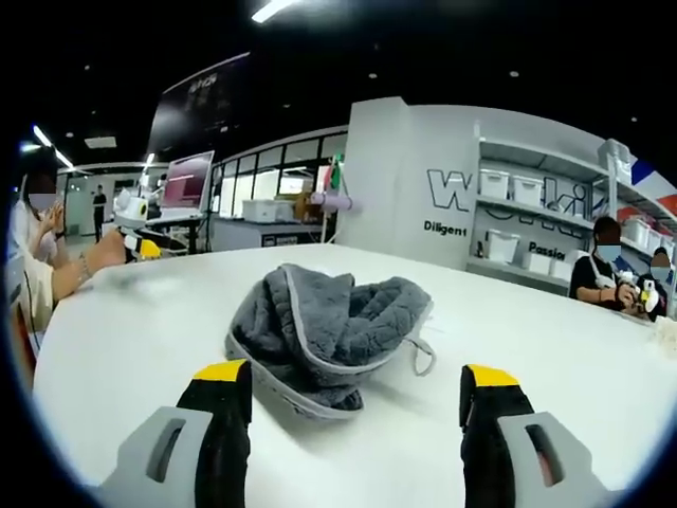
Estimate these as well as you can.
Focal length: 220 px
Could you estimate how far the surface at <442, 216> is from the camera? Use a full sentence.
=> By my estimate, the surface at <442, 216> is 8ft from the camera.
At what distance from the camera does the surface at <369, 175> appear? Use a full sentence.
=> From where the picture was taken, the surface at <369, 175> is about 9ft away.
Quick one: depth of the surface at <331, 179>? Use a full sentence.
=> By my estimate, the surface at <331, 179> is 8ft from the camera.
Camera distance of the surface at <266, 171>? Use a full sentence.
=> Seen from the camera, the surface at <266, 171> lies at a depth of 15ft.
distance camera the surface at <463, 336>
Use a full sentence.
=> The distance between the lens and the surface at <463, 336> is 1ft.
